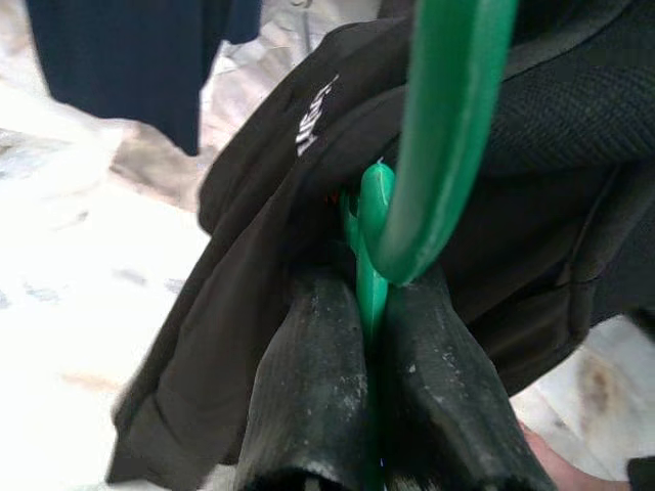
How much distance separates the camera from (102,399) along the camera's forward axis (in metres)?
0.663

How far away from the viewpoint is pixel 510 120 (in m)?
0.081

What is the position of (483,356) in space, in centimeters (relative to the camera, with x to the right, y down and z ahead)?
(2.3, 1.5, 6.0)

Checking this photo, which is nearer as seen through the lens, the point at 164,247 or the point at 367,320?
the point at 367,320

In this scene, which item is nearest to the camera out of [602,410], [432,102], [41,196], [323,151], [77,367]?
[432,102]

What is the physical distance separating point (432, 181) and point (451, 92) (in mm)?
14

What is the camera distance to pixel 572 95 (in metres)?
0.078

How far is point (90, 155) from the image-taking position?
887 mm

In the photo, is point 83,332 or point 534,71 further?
point 83,332

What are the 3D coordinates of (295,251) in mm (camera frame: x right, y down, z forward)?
(-8, 0, 98)

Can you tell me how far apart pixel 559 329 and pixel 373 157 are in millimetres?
88

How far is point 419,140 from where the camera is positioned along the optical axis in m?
0.067

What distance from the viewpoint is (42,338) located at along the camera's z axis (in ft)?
2.232

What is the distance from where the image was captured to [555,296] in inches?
4.76

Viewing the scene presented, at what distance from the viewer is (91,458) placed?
61.6 centimetres

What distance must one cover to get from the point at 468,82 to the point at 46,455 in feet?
2.502

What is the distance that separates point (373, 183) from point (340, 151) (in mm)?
18

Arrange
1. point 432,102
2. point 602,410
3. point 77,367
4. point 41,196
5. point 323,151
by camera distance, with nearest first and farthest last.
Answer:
point 432,102, point 323,151, point 77,367, point 41,196, point 602,410

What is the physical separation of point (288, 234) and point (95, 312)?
2.499 feet

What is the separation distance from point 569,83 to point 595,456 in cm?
112.4

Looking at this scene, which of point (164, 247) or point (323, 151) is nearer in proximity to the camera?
point (323, 151)

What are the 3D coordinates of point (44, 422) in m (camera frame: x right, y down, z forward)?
(-0.429, 0.258, 0.620)

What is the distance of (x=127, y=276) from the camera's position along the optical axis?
0.784 metres
